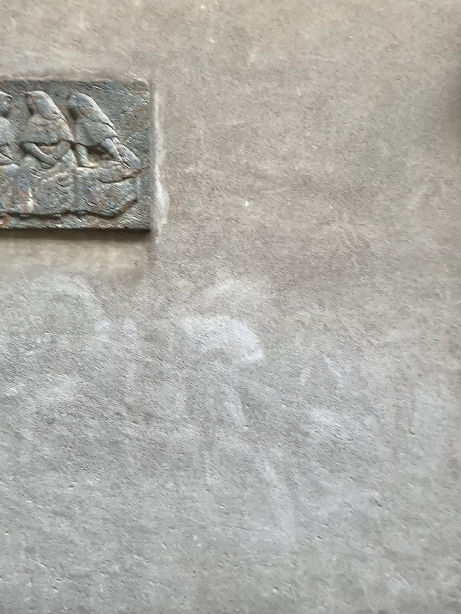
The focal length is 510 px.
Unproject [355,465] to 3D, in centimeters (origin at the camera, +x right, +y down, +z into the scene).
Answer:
(50, 65, 202)

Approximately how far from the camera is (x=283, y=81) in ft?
6.81

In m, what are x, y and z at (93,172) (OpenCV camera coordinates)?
(-0.53, -0.49, 1.98)

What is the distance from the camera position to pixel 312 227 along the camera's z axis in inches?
80.8

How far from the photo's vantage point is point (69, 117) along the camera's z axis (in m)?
1.99

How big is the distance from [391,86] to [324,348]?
43.5 inches

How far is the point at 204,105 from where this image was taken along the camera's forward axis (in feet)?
6.73

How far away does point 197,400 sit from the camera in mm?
2006

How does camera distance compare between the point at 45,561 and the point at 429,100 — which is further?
the point at 429,100

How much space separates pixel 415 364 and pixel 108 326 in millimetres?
1223

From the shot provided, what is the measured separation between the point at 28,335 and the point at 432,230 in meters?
1.65

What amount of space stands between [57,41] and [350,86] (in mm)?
1191

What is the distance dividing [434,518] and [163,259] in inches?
57.6

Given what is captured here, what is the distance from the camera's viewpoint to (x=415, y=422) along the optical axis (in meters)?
2.02

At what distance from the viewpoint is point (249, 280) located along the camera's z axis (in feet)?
6.66

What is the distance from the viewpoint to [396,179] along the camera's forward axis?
2.08 meters

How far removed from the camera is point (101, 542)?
1966mm

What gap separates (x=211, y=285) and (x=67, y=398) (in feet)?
2.33

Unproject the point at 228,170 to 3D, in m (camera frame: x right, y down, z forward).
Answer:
(-0.01, -0.52, 2.05)
